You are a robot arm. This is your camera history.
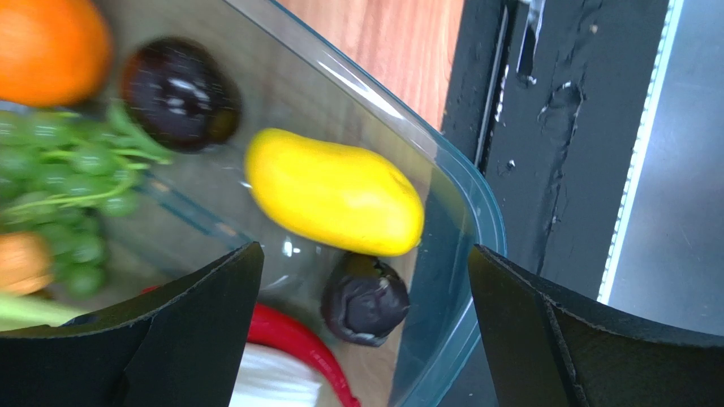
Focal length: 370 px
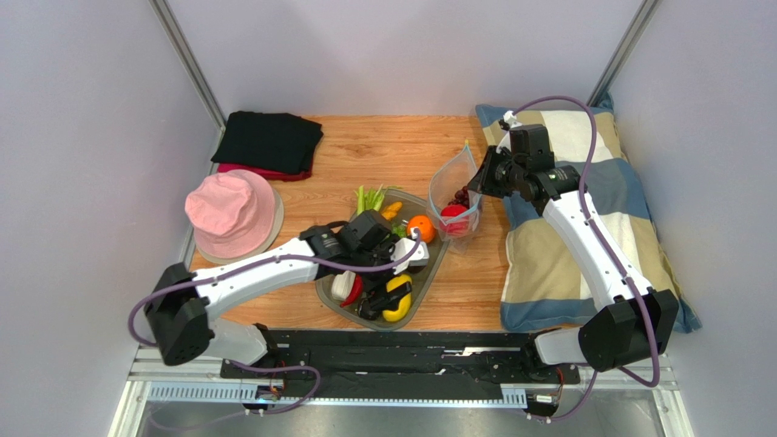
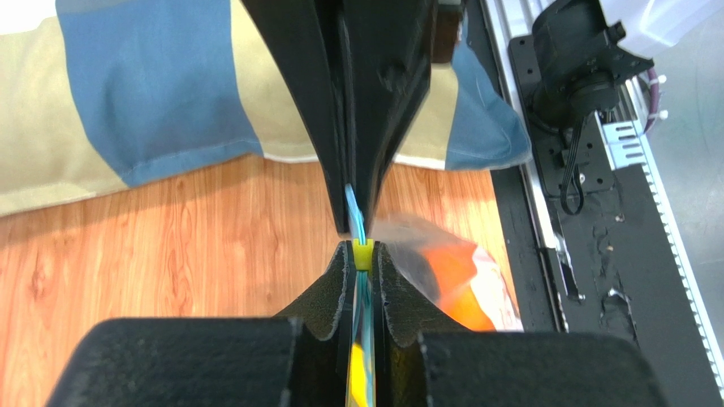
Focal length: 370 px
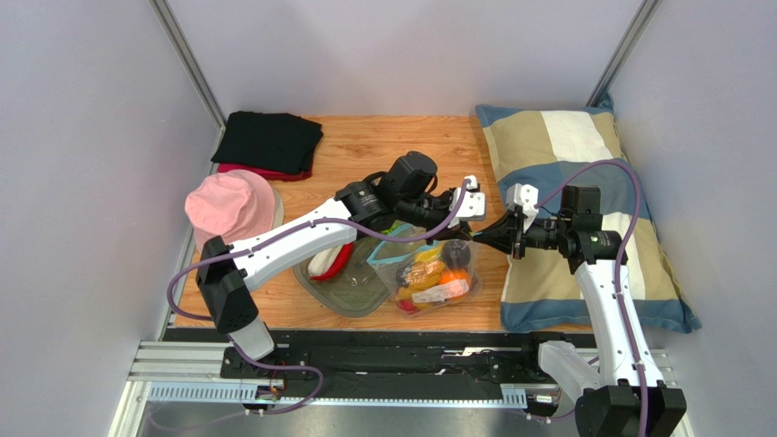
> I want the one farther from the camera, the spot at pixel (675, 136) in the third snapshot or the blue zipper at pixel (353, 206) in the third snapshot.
The spot at pixel (675, 136) in the third snapshot
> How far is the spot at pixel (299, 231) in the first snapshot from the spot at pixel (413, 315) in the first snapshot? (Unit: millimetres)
122 mm
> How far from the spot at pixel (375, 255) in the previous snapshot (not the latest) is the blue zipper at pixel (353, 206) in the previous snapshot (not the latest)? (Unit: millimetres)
27 mm
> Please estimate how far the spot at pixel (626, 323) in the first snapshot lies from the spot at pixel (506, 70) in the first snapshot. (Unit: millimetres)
240 mm
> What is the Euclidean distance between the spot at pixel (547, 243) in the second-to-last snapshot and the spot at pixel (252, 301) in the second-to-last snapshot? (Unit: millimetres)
323 mm
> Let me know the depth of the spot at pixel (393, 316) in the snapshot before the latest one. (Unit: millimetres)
77 mm
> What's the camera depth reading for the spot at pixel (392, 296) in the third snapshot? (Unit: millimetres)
91 mm
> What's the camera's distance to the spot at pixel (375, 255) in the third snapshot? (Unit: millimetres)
128 mm
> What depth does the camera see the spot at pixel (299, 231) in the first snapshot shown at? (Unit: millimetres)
227 mm
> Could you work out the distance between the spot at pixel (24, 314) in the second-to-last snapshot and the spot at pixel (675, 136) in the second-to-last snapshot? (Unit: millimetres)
770 mm
